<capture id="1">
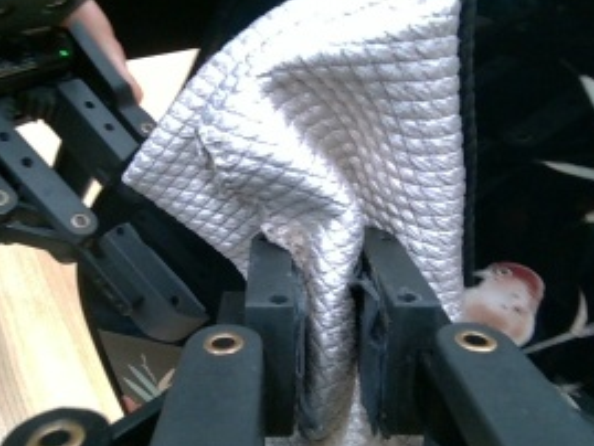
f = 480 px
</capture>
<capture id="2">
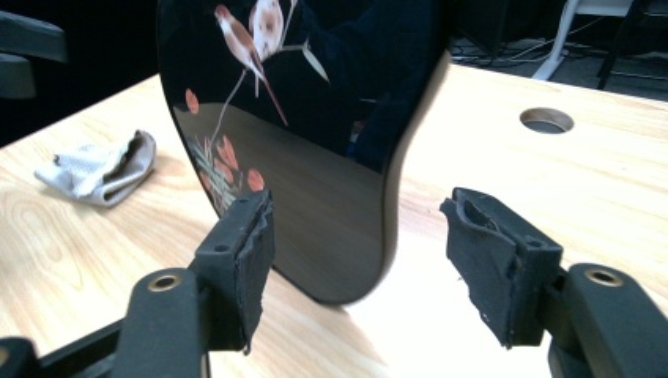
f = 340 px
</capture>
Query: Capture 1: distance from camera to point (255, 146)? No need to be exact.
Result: 8 centimetres
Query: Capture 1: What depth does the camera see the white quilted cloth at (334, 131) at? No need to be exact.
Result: 8 centimetres
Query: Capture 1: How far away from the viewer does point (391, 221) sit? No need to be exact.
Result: 9 centimetres
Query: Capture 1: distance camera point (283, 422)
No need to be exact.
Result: 8 centimetres
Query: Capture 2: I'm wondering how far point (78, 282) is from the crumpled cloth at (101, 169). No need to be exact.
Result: 12 centimetres
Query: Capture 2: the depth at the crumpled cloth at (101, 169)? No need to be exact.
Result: 34 centimetres
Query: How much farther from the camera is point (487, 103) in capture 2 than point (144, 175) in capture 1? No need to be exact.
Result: 30 centimetres
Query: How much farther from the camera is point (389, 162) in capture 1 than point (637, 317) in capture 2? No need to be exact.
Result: 3 centimetres
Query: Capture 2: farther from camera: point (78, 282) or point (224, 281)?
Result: point (78, 282)
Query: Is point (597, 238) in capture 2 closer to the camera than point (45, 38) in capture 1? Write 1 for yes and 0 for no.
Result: 0
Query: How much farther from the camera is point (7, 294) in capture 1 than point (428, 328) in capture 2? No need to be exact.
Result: 6 centimetres
